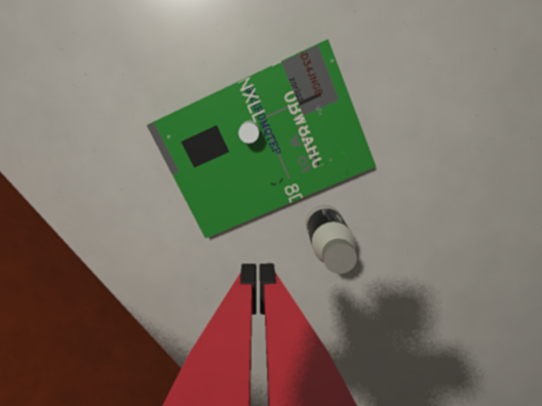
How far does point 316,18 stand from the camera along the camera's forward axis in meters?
0.40

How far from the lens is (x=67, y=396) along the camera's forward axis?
0.62 meters

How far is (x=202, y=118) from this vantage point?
1.332 feet

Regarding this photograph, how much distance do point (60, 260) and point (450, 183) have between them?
738mm

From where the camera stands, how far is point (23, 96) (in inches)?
16.16

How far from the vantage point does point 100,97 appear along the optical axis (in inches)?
16.24

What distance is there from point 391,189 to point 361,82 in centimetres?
12.4

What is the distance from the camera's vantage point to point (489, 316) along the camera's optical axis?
497 millimetres

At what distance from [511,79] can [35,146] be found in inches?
20.58

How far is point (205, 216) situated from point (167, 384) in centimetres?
59.0

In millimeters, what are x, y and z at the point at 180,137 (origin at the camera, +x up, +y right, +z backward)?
(70, -98, -411)

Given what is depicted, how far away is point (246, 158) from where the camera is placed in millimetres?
419

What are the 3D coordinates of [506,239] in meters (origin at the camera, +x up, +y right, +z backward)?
(-0.043, 0.276, -0.468)

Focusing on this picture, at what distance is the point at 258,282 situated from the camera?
47.9cm
